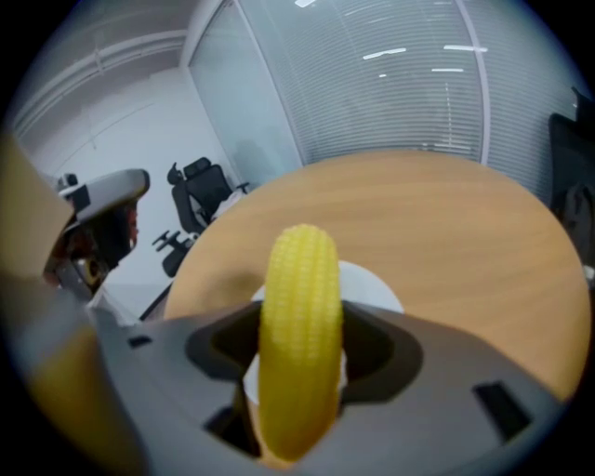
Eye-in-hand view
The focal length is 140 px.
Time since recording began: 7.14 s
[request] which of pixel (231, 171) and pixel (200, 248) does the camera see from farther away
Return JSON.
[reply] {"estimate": "pixel (231, 171)"}
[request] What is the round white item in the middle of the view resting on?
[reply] The round white item is resting on the wooden table.
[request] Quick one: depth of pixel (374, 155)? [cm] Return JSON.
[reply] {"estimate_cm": 53.5}
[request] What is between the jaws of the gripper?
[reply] The gripper is holding a yellow corn cob.
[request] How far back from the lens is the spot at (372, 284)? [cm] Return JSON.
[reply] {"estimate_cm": 12.7}
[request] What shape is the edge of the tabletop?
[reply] Rounded
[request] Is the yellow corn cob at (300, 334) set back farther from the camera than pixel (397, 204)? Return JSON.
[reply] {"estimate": false}
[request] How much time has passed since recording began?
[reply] 7.14 seconds have passed since recording began.
